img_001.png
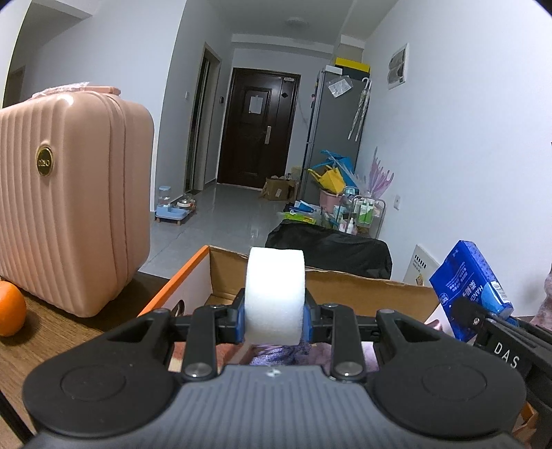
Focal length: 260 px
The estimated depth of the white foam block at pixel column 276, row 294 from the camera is 12 centimetres.
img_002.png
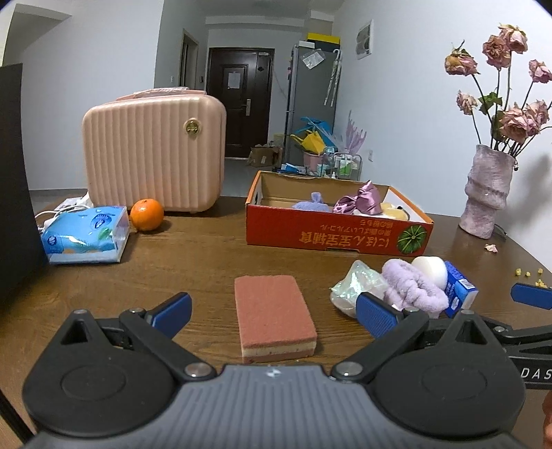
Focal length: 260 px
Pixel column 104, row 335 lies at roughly 7 centimetres from the camera.
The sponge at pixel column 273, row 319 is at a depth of 24 centimetres.
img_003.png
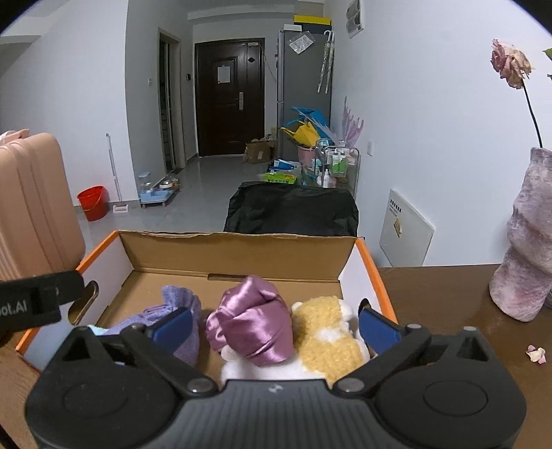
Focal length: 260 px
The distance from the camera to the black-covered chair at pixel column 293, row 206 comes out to 97 centimetres.
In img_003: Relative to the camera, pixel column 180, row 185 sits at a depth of 292 centimetres.
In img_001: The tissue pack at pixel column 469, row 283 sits 16 centimetres from the camera.
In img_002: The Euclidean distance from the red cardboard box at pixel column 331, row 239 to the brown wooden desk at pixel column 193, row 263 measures 22 centimetres.
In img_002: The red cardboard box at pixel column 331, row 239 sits 41 centimetres from the camera.
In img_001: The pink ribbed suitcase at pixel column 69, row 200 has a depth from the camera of 16 centimetres.
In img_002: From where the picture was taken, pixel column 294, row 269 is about 37 centimetres away.
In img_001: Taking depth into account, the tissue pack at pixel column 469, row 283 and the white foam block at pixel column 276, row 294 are 16 centimetres apart.
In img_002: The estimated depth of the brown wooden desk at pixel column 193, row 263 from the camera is 36 centimetres.
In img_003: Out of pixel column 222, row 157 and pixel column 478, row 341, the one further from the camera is pixel column 222, row 157.
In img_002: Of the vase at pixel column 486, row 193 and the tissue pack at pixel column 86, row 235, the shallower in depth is the tissue pack.
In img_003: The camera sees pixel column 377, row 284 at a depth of 22 centimetres.
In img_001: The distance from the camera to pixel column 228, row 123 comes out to 418 centimetres.
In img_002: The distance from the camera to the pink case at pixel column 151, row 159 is 44 centimetres.
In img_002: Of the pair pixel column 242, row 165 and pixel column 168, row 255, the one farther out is pixel column 242, row 165.
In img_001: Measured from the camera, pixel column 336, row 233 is 101 centimetres away.
